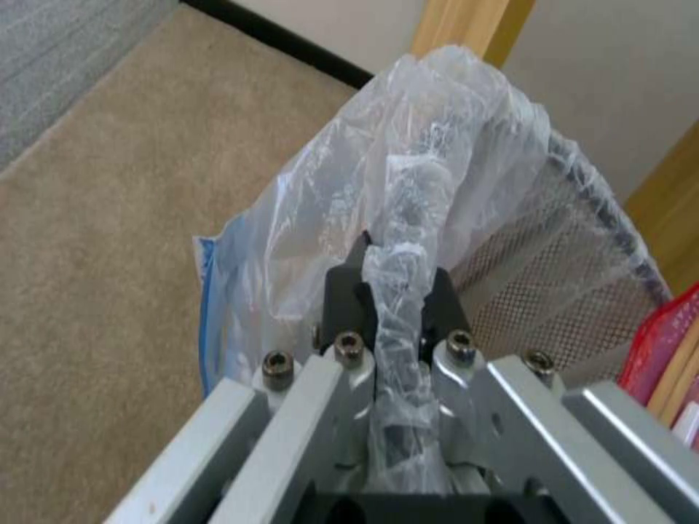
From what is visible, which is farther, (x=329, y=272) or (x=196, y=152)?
(x=196, y=152)

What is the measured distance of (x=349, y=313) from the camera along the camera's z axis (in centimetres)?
9.9

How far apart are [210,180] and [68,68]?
317 millimetres

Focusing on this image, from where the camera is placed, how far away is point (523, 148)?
0.154 meters

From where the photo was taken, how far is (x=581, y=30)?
3.014ft

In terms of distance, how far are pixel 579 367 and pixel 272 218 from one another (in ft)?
0.646

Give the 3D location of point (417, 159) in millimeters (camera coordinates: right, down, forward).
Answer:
(23, -25, 118)

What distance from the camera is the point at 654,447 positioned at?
6.5cm

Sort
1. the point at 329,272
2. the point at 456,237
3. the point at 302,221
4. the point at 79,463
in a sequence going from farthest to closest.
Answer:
the point at 79,463 > the point at 456,237 > the point at 302,221 > the point at 329,272

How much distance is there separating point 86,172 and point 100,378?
0.273m

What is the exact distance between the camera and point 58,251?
0.456 m

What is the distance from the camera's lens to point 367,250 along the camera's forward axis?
0.373ft

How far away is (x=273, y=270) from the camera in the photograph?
0.435ft

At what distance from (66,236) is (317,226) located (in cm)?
49.9

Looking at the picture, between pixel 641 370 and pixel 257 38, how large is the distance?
1015mm

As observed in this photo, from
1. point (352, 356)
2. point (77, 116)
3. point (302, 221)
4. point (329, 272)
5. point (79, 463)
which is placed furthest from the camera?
point (77, 116)

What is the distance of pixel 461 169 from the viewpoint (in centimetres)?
12.2

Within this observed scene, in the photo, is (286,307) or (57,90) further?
(57,90)

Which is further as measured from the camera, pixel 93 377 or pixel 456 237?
pixel 93 377

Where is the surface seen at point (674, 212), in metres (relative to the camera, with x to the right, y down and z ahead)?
(0.723, -0.080, 0.784)

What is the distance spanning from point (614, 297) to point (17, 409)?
20.43 inches

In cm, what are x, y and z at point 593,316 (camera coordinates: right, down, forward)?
(14.0, 2.4, 20.3)

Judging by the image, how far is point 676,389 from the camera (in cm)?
17.0
